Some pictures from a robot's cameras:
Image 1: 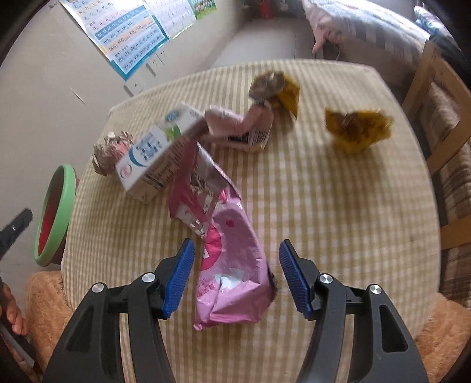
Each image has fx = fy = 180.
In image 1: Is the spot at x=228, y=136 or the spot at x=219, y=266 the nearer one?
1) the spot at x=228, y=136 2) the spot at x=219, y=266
2
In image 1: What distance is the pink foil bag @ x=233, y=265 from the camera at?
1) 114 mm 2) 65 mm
1
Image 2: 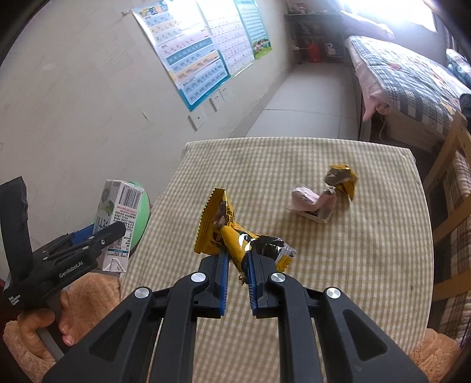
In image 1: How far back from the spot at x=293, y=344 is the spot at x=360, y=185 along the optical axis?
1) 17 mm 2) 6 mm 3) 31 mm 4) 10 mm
3
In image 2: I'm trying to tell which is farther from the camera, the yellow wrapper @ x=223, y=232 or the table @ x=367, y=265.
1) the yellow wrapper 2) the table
2
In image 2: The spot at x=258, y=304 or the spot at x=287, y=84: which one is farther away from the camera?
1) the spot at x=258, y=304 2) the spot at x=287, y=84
2
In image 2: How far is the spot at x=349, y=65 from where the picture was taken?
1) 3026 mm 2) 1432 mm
2
